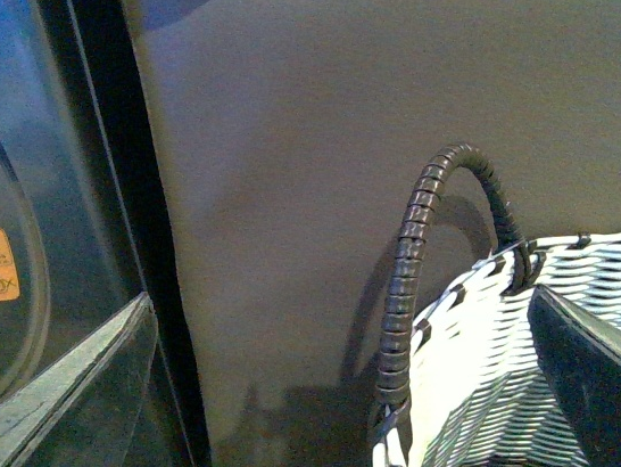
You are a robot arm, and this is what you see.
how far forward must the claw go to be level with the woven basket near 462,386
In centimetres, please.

10.8 centimetres.

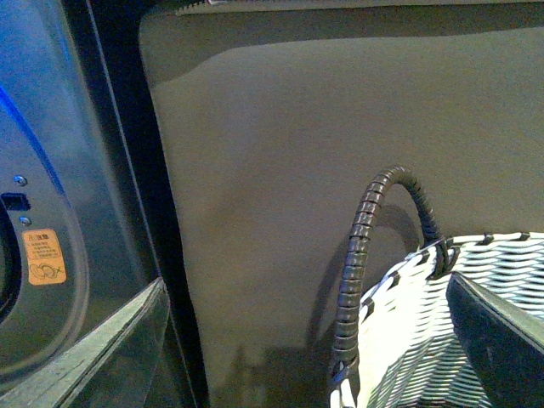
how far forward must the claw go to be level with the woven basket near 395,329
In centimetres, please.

10.0 centimetres.

